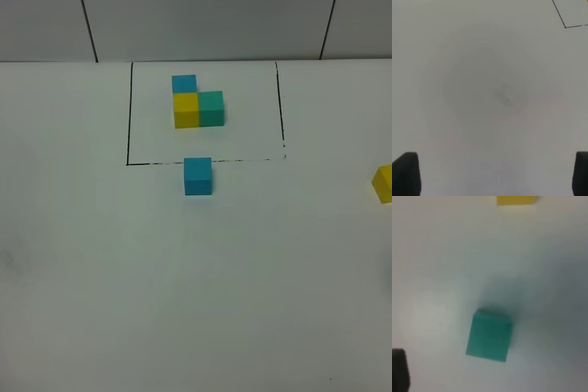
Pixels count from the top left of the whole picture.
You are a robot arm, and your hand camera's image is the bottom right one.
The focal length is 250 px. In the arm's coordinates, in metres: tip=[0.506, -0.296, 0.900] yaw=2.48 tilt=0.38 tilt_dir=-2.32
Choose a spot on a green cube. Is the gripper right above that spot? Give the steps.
Green cube: pixel (489, 335)
Going straight down, the gripper lands at: (497, 326)
Gap right in the image ≈ -0.008 m
Gap up in the image ≈ -0.009 m
Image right, in the arm's axes = (cos(yaw), sin(yaw)) = (cos(2.48), sin(2.48)) = (-0.789, 0.614)
Image up, in the arm's axes = (-sin(yaw), cos(yaw)) = (-0.614, -0.789)
Move = gap right × image right + gap up × image up = -0.008 × (-0.789, 0.614) + (-0.009) × (-0.614, -0.789) = (0.012, 0.002) m
Target = tip + move = (0.506, -0.296) + (0.012, 0.002) = (0.518, -0.294) m
Distance to move = √(0.012² + 0.002²) = 0.012 m
Lined up (within 0.02 m)? 0.012 < 0.02, so yes
